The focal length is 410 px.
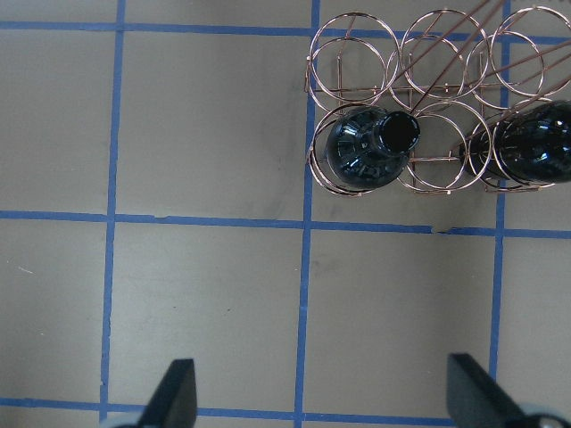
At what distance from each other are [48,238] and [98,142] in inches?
5.38

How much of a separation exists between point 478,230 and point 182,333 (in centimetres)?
39.0

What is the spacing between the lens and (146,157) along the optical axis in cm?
51.4

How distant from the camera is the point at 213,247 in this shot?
51.4 centimetres

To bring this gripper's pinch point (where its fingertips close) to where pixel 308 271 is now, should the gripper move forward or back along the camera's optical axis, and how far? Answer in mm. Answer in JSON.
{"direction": "forward", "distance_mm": 353}

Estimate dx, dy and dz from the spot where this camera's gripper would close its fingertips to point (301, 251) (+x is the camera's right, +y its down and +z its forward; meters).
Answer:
(0.002, -0.011, 0.353)

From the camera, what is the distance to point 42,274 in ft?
1.697

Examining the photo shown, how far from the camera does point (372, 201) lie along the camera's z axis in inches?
20.11

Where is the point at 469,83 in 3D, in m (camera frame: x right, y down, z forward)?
(0.220, -0.158, 0.506)

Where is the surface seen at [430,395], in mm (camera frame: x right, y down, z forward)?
(173, 229, 511)

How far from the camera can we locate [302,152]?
51.2cm

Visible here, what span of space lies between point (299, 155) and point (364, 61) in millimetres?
142

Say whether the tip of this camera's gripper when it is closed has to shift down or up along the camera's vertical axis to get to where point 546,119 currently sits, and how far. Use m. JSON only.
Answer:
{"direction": "up", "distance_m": 0.137}

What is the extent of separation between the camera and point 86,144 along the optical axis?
0.515 meters

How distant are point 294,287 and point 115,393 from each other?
0.863 ft

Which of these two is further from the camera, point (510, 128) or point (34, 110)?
point (34, 110)

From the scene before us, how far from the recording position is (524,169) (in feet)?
1.207

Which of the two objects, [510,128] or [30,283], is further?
[30,283]

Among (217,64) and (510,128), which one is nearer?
(510,128)

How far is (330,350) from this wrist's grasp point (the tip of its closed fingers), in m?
0.373

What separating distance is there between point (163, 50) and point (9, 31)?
19.8 centimetres

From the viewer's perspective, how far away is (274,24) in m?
0.510

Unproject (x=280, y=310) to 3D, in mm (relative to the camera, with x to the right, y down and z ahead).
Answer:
(-13, 124, 514)

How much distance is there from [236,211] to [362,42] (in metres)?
0.257

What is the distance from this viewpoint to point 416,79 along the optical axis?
50.9cm
